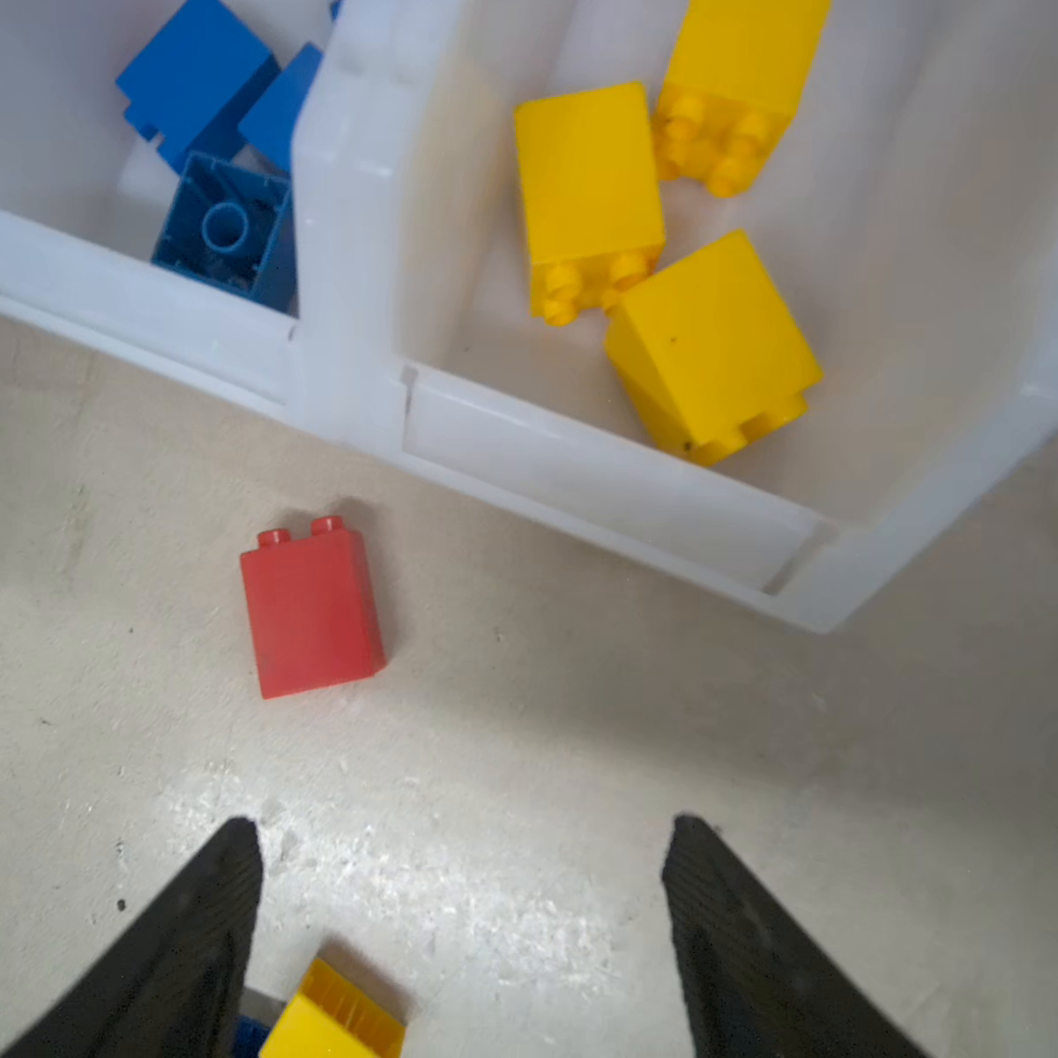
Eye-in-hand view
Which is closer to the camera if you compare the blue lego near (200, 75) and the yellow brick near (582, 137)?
the yellow brick
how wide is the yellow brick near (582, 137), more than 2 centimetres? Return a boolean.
true
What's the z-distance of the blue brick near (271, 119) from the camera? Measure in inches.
about 6.7 inches
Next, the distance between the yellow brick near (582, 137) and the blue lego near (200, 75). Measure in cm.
about 11.5 centimetres
